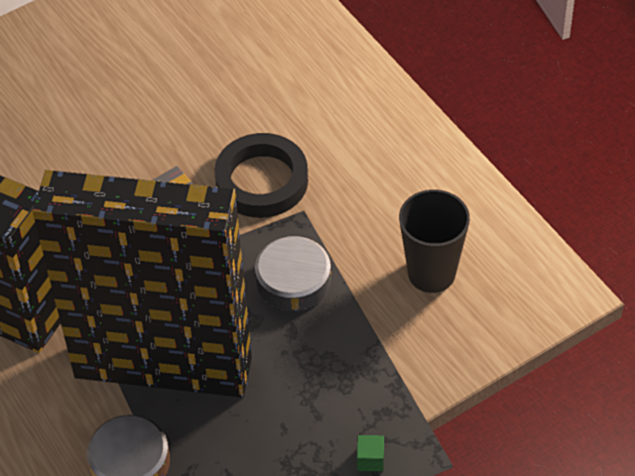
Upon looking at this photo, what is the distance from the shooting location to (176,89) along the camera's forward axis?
221.2 cm

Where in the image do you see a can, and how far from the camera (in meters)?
(293, 274), 1.997 meters

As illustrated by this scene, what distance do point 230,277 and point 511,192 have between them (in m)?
0.47

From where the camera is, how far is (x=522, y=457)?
2731 millimetres

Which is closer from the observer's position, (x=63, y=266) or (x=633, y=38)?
(x=63, y=266)

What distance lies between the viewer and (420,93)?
7.212ft

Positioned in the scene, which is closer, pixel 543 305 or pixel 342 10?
pixel 543 305

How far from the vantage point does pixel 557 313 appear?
1999mm

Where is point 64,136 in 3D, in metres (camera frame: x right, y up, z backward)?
(-0.308, 0.124, -2.172)

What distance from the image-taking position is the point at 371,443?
1873 millimetres

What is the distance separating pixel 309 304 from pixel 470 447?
82.0 cm

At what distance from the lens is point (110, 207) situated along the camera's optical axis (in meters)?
1.72

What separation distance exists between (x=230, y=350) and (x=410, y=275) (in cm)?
25.6

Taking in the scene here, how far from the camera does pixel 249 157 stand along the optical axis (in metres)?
2.14

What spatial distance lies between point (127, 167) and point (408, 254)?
1.256 ft

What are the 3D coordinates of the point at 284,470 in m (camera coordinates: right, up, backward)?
(-0.035, -0.247, -1.888)

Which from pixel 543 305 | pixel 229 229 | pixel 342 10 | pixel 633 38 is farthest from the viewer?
pixel 633 38

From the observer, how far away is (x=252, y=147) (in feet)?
6.98

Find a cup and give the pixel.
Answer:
(433,226)
